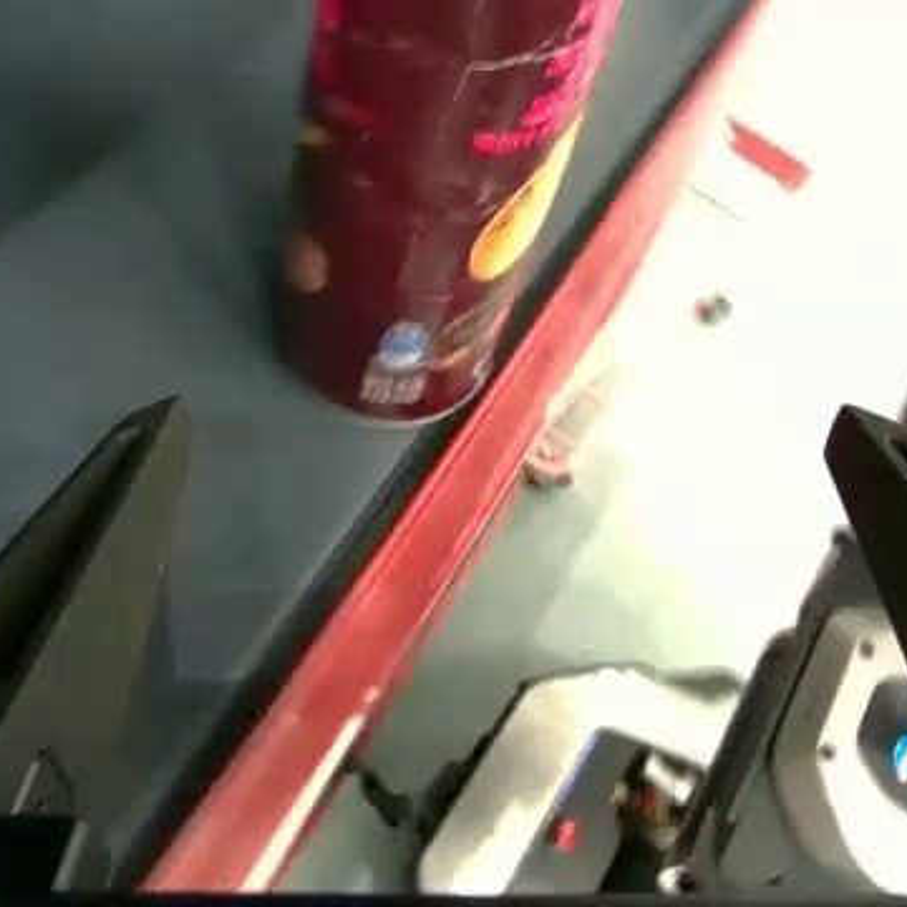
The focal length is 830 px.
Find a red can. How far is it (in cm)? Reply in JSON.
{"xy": [449, 79], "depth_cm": 14.6}
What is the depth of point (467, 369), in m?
0.232
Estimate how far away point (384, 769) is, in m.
1.115
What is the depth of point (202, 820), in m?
0.189
